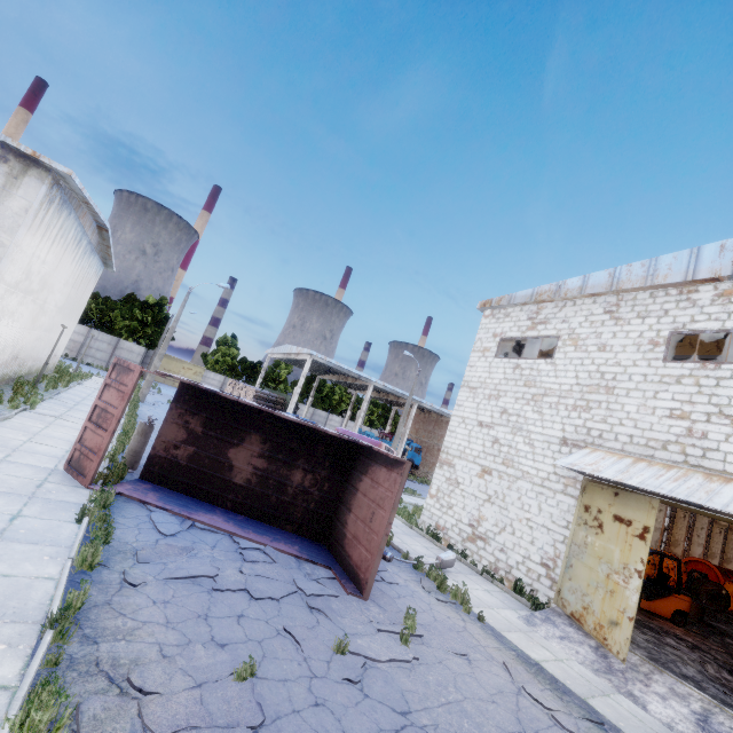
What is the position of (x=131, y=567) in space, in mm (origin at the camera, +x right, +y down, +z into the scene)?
(-4011, 3426, 6246)

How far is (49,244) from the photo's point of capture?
1446cm

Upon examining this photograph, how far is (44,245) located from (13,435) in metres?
7.77

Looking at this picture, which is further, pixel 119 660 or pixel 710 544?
pixel 710 544

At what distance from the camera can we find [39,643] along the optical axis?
4.21 metres

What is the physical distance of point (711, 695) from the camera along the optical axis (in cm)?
847

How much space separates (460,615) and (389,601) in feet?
6.99

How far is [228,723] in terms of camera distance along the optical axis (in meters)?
4.04

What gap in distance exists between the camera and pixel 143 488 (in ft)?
31.6

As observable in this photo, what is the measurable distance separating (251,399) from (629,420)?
2698 centimetres

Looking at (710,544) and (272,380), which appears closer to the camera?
(710,544)

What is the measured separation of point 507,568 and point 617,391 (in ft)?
23.3

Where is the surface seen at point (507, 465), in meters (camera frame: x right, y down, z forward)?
(5.49, 3.85, 14.23)

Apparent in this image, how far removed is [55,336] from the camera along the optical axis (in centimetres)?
2133

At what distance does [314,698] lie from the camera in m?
4.82

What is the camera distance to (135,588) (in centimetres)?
575

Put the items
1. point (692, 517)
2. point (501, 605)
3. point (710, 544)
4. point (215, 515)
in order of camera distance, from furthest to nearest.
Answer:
point (710, 544)
point (692, 517)
point (501, 605)
point (215, 515)

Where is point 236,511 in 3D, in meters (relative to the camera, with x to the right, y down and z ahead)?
(-3.62, 4.03, 10.20)

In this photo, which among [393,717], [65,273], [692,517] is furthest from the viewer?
[692,517]

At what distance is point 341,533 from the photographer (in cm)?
960

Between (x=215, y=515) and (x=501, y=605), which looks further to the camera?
(x=501, y=605)

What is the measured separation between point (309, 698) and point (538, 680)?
515 cm

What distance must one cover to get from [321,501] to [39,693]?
7.15 metres
